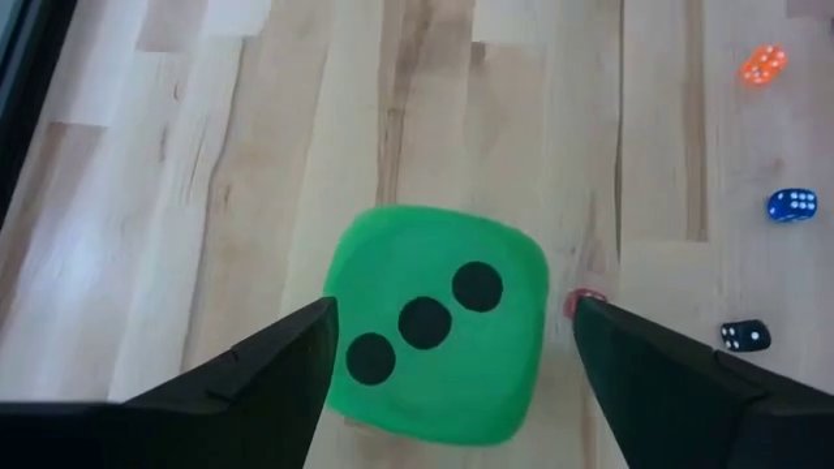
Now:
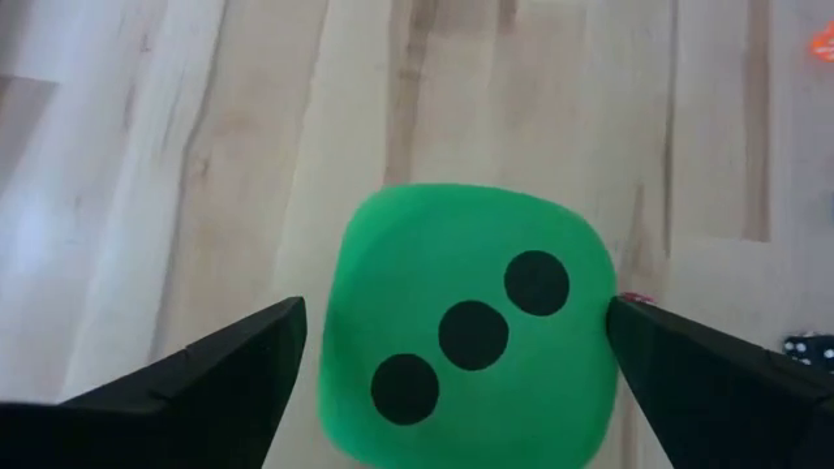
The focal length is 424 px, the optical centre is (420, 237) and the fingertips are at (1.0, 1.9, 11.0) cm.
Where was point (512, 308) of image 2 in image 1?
[456, 303]
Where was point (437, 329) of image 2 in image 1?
[397, 317]
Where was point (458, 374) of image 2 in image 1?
[410, 350]
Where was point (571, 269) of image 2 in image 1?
[504, 275]
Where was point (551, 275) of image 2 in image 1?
[488, 280]
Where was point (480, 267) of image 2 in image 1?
[434, 273]
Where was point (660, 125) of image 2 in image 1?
[611, 147]
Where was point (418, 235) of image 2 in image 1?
[388, 242]
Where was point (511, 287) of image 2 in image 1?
[456, 288]
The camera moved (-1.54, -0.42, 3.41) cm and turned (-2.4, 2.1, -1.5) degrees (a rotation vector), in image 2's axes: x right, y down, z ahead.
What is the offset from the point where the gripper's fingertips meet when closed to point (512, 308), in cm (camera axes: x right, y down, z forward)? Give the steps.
Same point in image 1: (456, 303)
Lens distortion: small
Without the rotation = (456, 303) rotated by (2.4, -2.1, 1.5) degrees = (439, 285)
Shift in x = 439 − 512 = -73 px
Pixels from centre = 439 − 420 = 19 px
Depth = (focal length × move right − pixels from centre × move ahead) / shift = (424 × (-1.54) − 19 × 3.41) / (-73) = (-652.96 − 64.79) / (-73) = -717.75 / (-73) = 9.8 cm
Right of the camera = (x − centre x) × depth / focal length = (512 − 420) × 9.8 / 424 = 2.1 cm
Down from the camera = (y − centre y) × depth / focal length = (308 − 237) × 9.8 / 424 = 1.6 cm
Offset = (right, down, depth) − fingertips = (2.1, 1.6, 9.8) − (1.0, 1.9, 11.0) = (1.1, -0.3, -1.2) cm
If I closed now, would that point be between the fingertips? yes
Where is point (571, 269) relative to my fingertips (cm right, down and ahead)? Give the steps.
Same point in image 1: (504, 275)
Lens distortion: small
Without the rotation = (504, 275) rotated by (2.4, -2.1, 1.5) degrees = (487, 259)
Shift in x = 487 − 571 = -84 px
Pixels from centre = 487 − 420 = 67 px
Depth = (focal length × move right − pixels from centre × move ahead) / shift = (424 × (-1.54) − 67 × 3.41) / (-84) = (-652.96 − 228.47) / (-84) = -881.43 / (-84) = 10.5 cm
Right of the camera = (x − centre x) × depth / focal length = (571 − 420) × 10.5 / 424 = 3.7 cm
Down from the camera = (y − centre y) × depth / focal length = (269 − 237) × 10.5 / 424 = 0.8 cm
Offset = (right, down, depth) − fingertips = (3.7, 0.8, 10.5) − (1.0, 1.9, 11.0) = (2.7, -1.1, -0.5) cm
If I closed now, would that point be between the fingertips? maybe
